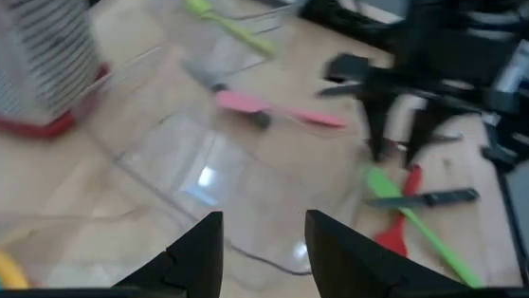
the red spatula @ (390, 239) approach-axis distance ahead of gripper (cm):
21.4
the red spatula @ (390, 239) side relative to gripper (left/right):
right
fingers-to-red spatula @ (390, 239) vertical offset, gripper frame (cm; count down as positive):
14.7
